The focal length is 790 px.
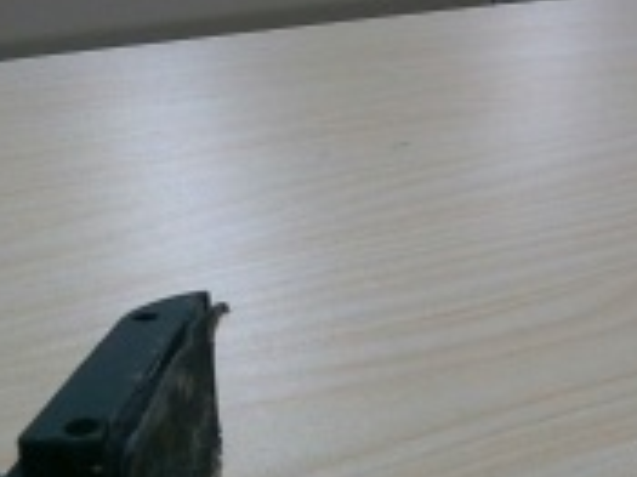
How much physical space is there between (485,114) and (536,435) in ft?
0.686

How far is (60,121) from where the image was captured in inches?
14.88

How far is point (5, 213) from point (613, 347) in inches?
8.65

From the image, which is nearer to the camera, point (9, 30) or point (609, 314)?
point (609, 314)

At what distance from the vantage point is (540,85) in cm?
39.7

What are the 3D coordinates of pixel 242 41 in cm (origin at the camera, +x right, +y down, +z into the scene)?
(-4.3, -11.3, 47.1)

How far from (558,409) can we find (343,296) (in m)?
0.076

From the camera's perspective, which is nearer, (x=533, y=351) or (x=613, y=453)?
(x=613, y=453)

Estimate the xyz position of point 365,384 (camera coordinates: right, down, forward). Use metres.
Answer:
(0.013, 0.038, 0.206)

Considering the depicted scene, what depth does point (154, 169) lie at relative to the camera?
0.327m

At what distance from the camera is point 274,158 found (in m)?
0.331

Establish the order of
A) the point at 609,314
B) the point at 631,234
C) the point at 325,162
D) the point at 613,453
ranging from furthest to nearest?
the point at 325,162
the point at 631,234
the point at 609,314
the point at 613,453

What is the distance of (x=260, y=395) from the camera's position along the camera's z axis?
8.05 inches

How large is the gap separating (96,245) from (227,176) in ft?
0.211

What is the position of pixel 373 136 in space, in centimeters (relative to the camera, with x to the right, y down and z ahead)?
(2.5, -4.4, 34.7)

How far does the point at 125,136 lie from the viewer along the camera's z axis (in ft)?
1.174

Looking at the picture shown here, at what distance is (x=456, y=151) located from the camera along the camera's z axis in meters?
0.331

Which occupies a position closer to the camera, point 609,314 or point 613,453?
point 613,453

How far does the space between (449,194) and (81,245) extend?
13.3 cm

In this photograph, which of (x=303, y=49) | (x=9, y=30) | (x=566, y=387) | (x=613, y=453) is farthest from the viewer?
(x=9, y=30)

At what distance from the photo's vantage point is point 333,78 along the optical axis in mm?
413

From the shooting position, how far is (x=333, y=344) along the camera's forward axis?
22.1 cm

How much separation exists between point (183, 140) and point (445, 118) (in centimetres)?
11.8
